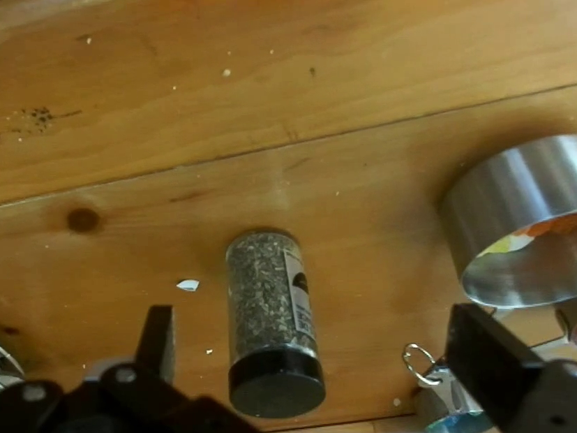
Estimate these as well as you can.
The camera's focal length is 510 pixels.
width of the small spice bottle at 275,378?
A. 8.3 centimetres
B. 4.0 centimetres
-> B
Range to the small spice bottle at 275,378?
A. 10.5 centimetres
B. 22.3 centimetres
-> B
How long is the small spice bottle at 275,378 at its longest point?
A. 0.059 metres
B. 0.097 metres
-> B
